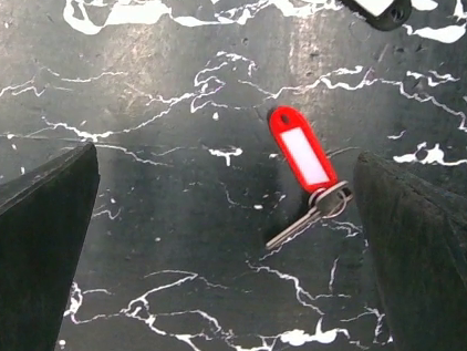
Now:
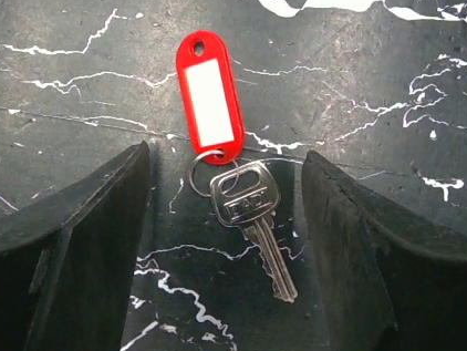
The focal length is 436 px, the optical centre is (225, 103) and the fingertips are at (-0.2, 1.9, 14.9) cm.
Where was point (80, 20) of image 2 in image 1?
out of view
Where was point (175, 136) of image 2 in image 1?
[14, 135]
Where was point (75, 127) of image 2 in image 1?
out of view
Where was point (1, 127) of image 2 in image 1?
out of view
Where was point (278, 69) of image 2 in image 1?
[89, 76]
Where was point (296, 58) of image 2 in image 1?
[102, 66]
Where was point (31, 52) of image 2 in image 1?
out of view
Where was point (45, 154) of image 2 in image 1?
out of view
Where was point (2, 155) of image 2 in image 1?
out of view
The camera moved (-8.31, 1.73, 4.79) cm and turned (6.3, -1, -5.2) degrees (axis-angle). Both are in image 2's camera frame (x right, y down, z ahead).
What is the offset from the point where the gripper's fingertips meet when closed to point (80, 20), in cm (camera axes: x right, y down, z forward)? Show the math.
In image 1: out of view, so can't triangulate
Depth ≈ 16.5 cm
Right of the camera = (x - centre x) · depth / focal length = (80 - 225) · 16.5 / 436 = -5.5 cm
Down from the camera = (y - centre y) · depth / focal length = (20 - 103) · 16.5 / 436 = -3.1 cm
Offset = (right, down, depth) - fingertips = (-5.5, -3.1, 16.5) - (-0.2, 1.9, 14.9) = (-5.3, -5.0, 1.6) cm
If I closed now, would that point be between the fingertips? no
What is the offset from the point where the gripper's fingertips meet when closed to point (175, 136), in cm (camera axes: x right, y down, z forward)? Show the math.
In image 1: (14, 135)
Lens distortion: small
Without the rotation = (14, 135) rotated by (-6.3, 1, 5.2) degrees = (17, 164)
Shift in x = 17 - 175 = -158 px
Pixels from centre = 17 - 225 = -208 px
Depth = (focal length · move right - pixels from centre · move ahead) / shift = (436 · (-8.31) - (-208) · 4.79) / (-158) = (-3623.16 - (-996.32)) / (-158) = -2626.84 / (-158) = 16.6 cm
Right of the camera = (x - centre x) · depth / focal length = (175 - 225) · 16.6 / 436 = -1.9 cm
Down from the camera = (y - centre y) · depth / focal length = (136 - 103) · 16.6 / 436 = 1.3 cm
Offset = (right, down, depth) - fingertips = (-1.9, 1.3, 16.6) - (-0.2, 1.9, 14.9) = (-1.7, -0.6, 1.7) cm
If I closed now, would that point be between the fingertips? no
